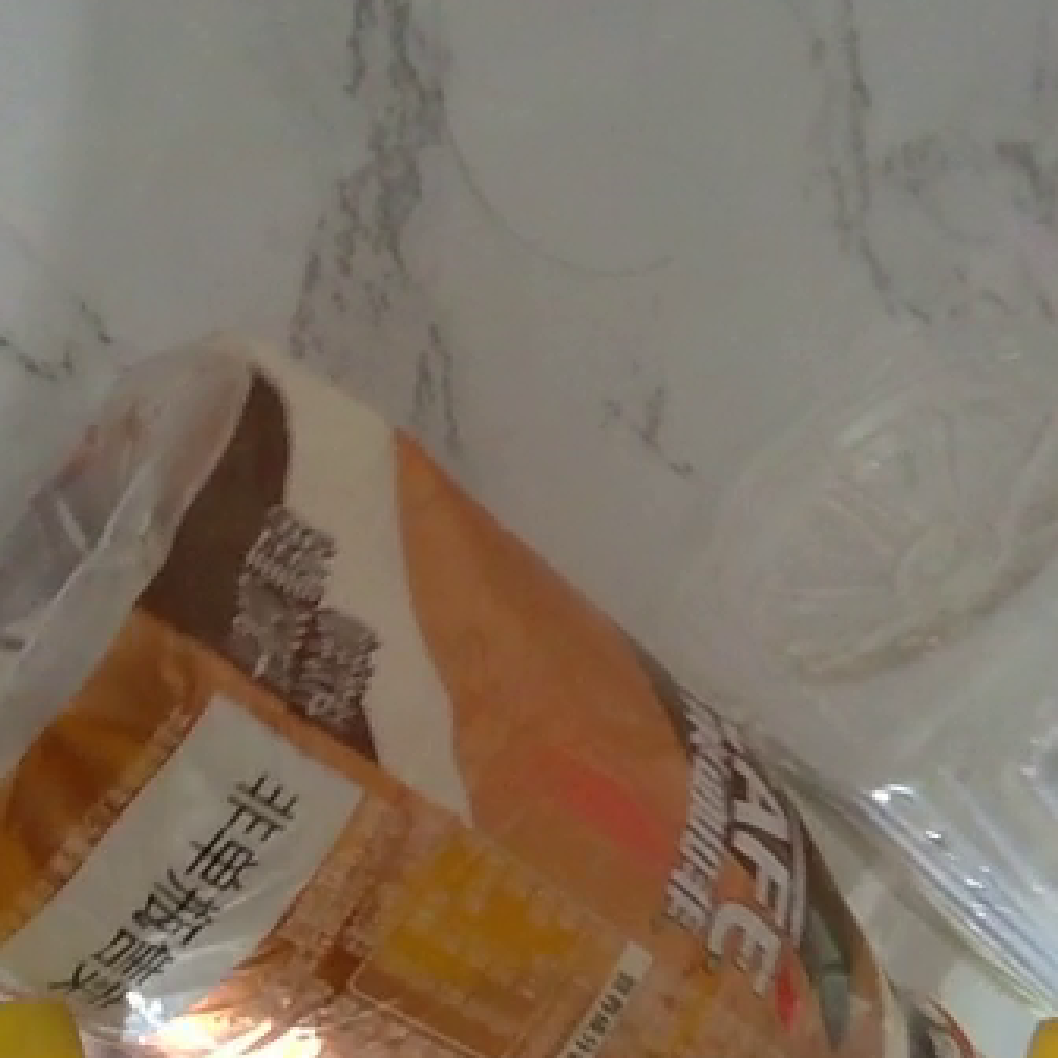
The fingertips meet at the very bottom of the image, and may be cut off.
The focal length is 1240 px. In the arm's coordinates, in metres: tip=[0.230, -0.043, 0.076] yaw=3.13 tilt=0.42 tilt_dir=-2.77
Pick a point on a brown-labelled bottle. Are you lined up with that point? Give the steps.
Brown-labelled bottle: pixel (473, 927)
Where the gripper would land: (512, 1006)
Error right in the image ≈ -0.003 m
Error up in the image ≈ 0.009 m
Image right, in the arm's axes = (cos(yaw), sin(yaw)) = (cos(3.13), sin(3.13)) = (-1.000, 0.012)
Image up, in the arm's axes = (-sin(yaw), cos(yaw)) = (-0.012, -1.000)
Move = error right × image right + error up × image up = -0.003 × (-1.000, 0.012) + 0.009 × (-0.012, -1.000) = (0.003, -0.009) m
Target = tip + move = (0.230, -0.043) + (0.003, -0.009) = (0.233, -0.052) m
Length of the move = √(0.003² + (-0.009)²) = 0.009 m
Lined up (within 0.02 m)? 0.009 < 0.02, so yes
